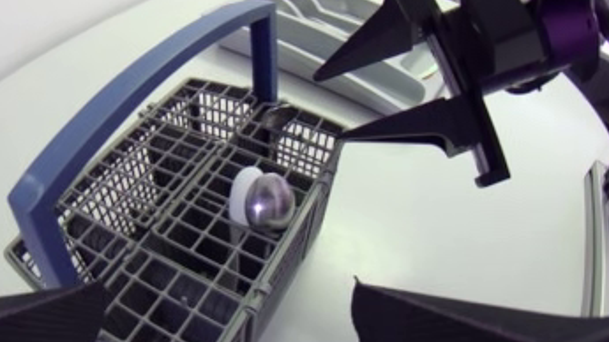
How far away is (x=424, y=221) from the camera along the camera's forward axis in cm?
40.9

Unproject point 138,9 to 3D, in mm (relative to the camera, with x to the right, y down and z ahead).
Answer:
(-321, -333, 711)

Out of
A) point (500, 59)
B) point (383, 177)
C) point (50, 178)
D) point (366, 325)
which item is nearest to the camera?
point (366, 325)

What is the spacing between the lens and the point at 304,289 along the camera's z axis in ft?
1.104

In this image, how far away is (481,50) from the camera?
21.8 centimetres

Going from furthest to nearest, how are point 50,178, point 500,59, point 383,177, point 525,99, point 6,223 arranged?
point 525,99
point 383,177
point 6,223
point 500,59
point 50,178

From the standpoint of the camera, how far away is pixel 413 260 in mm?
373

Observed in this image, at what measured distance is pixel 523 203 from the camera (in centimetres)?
44.9

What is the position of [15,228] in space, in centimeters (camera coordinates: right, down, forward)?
(-29.4, 5.8, 32.9)

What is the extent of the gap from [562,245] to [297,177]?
0.362m

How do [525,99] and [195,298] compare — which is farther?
[525,99]

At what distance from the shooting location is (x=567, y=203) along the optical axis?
18.21 inches

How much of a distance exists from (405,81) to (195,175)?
0.388m

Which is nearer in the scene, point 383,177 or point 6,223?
point 6,223

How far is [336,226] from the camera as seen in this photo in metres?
0.390

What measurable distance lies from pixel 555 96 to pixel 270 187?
2.314ft

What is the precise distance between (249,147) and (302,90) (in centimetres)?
27.8

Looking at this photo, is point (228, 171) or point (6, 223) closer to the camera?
point (228, 171)

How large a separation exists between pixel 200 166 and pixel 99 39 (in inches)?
20.33

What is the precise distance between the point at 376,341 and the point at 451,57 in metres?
0.191

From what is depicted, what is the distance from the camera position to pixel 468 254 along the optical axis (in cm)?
38.6

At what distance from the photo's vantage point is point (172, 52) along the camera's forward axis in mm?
182

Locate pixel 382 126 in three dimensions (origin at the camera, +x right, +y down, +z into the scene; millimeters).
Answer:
(49, -28, 247)
